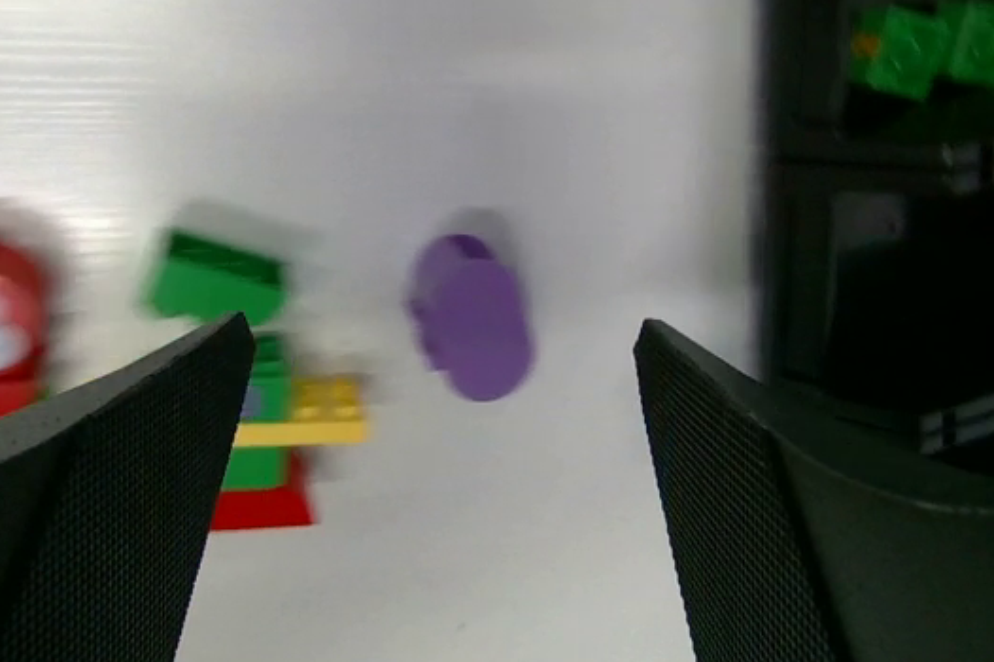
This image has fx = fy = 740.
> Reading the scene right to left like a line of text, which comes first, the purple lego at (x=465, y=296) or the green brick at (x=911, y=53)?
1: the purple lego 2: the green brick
2: the green brick
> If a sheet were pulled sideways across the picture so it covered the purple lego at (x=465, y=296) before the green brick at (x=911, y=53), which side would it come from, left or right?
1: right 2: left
2: left
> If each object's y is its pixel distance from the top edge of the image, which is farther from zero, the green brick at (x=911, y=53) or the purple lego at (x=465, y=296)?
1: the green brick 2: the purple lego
2: the purple lego
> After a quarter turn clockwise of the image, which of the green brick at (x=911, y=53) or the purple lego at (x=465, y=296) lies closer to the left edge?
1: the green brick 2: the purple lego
2: the purple lego
